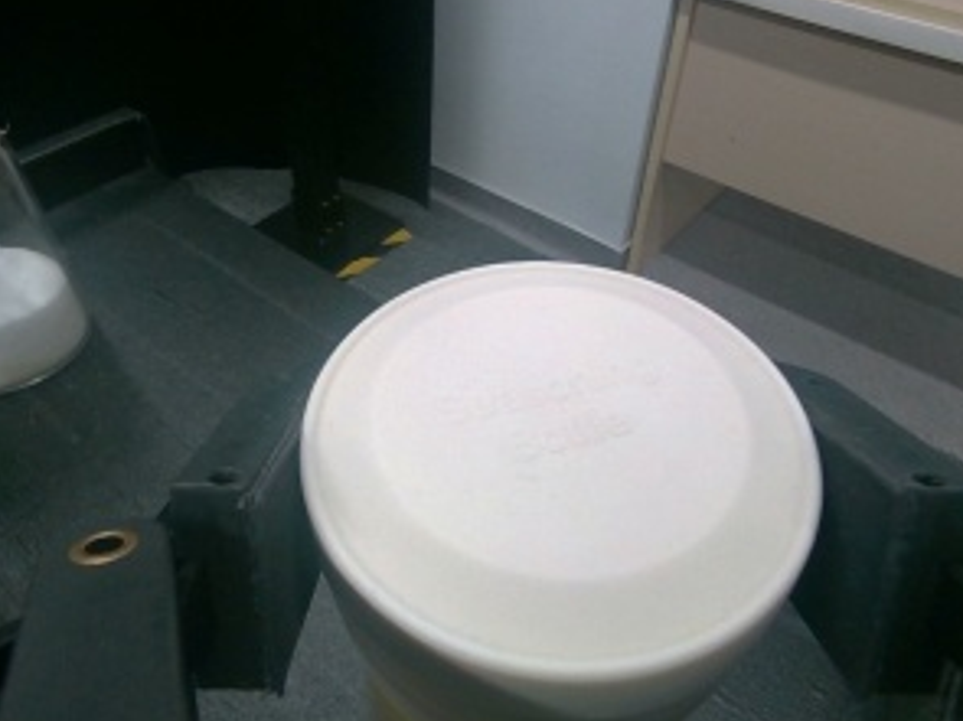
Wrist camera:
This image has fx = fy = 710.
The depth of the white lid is eight centimetres.
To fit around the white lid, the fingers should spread six centimetres.
